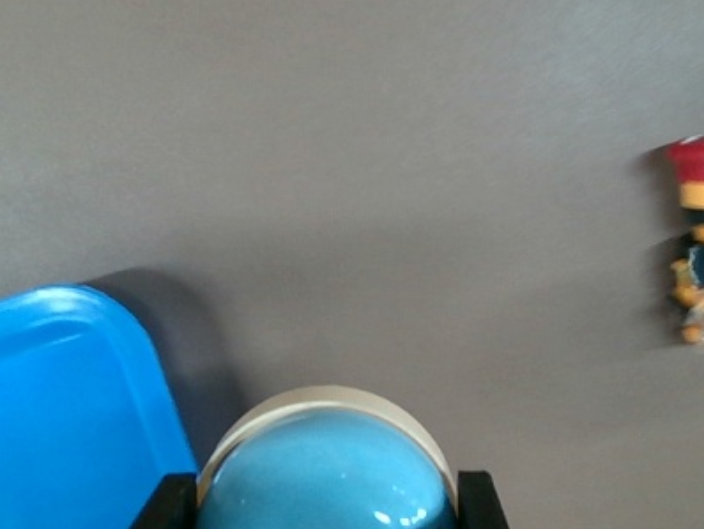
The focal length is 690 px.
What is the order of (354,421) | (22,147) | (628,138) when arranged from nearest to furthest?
(354,421) → (628,138) → (22,147)

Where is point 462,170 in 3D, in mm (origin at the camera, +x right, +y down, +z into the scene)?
(44, -37, 271)

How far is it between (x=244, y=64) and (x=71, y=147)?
0.080 metres

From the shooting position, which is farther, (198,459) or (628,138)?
(198,459)

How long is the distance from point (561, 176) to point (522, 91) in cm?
3.7

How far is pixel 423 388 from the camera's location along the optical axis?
0.285m

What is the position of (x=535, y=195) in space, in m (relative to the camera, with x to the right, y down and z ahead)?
(0.073, -0.028, 0.270)

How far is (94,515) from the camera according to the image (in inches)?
11.95

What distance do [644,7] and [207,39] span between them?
0.170m

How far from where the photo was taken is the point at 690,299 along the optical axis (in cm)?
25.0

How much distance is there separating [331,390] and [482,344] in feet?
0.417

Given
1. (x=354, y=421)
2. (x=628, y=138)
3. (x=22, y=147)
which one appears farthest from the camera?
(x=22, y=147)

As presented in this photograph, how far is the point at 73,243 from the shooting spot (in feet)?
0.946

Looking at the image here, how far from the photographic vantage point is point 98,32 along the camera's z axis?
0.902 ft

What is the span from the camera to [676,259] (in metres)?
0.267

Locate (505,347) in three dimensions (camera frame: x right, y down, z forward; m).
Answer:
(0.063, 0.034, 0.280)

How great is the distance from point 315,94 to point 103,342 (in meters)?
0.136

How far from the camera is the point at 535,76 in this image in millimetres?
263

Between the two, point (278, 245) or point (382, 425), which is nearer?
point (382, 425)

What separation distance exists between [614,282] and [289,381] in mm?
139

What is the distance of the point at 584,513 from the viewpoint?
0.287 meters

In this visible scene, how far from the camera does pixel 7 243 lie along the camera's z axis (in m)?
0.291
